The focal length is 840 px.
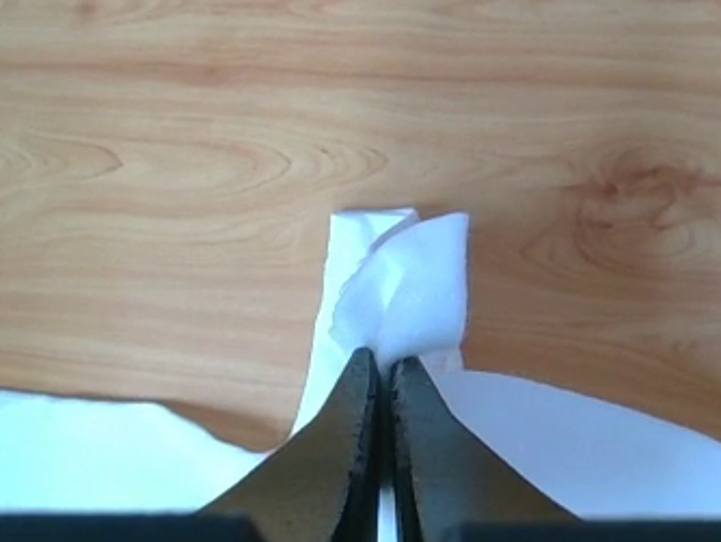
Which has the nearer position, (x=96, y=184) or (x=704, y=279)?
(x=704, y=279)

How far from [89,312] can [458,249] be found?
0.18m

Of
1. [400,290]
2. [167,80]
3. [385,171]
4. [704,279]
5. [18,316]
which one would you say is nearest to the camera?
[400,290]

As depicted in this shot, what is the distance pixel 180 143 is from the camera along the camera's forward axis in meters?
0.28

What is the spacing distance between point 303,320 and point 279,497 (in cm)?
18.0

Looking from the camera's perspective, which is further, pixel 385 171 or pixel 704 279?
pixel 385 171

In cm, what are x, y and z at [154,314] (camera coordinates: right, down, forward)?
(-6.9, 1.4, 28.2)

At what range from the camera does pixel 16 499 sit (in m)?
0.30

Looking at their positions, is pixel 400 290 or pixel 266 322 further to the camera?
pixel 266 322

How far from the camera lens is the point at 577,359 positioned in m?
0.24

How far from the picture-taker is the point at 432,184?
9.76 inches

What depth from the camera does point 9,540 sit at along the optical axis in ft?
0.11

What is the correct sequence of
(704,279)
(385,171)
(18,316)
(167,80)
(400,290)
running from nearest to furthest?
(400,290)
(704,279)
(385,171)
(167,80)
(18,316)

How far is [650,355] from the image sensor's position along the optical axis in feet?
0.75

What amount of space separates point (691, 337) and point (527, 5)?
0.10 meters

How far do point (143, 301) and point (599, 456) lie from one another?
155 millimetres

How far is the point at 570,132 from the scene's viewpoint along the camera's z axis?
234 mm

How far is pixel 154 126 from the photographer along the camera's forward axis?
0.28 metres

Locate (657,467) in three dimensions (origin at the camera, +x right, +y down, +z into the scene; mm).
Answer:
(81, 53, 224)

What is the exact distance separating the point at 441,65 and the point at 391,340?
12.4 centimetres

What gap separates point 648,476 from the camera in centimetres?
22.4

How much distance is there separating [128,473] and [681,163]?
20.3 centimetres

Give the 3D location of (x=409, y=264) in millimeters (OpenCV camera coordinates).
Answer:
(9, -1, 149)
